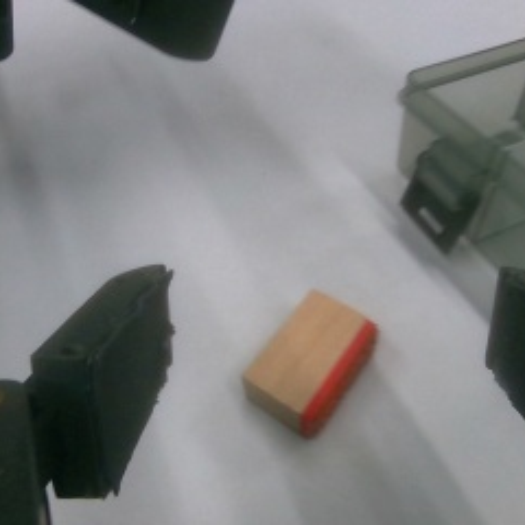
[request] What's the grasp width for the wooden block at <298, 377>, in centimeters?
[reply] 2.5 centimeters
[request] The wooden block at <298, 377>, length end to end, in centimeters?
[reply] 3.6 centimeters
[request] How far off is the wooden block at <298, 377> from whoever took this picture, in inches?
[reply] 5.0 inches
